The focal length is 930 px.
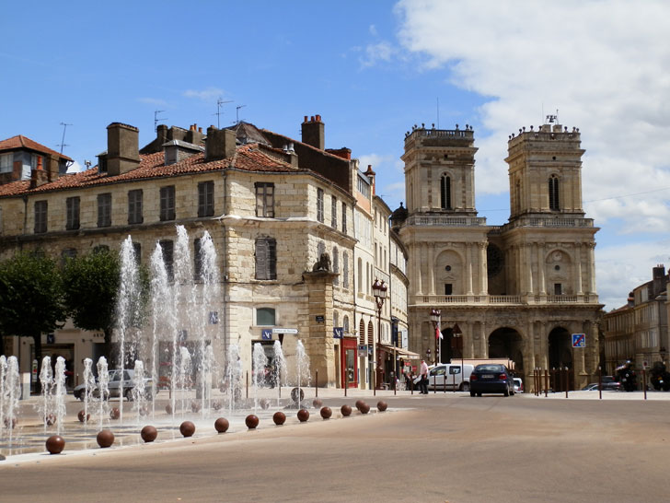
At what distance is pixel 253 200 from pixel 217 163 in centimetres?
234

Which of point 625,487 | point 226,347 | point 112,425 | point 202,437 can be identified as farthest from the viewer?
point 226,347

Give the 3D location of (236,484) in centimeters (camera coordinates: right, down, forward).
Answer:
(-106, 251, 1001)

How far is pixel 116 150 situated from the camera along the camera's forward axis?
44.2 m

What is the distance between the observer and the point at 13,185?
48.2 metres

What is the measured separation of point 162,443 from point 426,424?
6.05 metres

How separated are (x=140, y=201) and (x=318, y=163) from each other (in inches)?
402

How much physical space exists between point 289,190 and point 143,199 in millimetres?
6877

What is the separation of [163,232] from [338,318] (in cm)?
893

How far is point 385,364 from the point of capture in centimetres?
5816

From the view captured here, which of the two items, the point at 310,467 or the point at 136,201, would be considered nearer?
the point at 310,467

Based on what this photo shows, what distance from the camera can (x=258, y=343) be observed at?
39812 millimetres

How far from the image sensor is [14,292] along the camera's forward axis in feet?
124

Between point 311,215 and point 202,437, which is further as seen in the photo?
point 311,215

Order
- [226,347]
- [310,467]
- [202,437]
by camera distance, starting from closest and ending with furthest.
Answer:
[310,467] < [202,437] < [226,347]

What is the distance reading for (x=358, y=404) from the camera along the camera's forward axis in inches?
892

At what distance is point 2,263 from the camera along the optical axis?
138 feet

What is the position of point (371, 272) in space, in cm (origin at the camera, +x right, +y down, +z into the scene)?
(205, 117, 5225)

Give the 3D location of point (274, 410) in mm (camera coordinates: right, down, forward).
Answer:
(-1634, 4303, 25078)

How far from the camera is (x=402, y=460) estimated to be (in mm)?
12102

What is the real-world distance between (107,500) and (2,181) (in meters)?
45.4

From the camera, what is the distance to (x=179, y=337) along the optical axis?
1559 inches

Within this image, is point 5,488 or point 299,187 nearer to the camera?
point 5,488
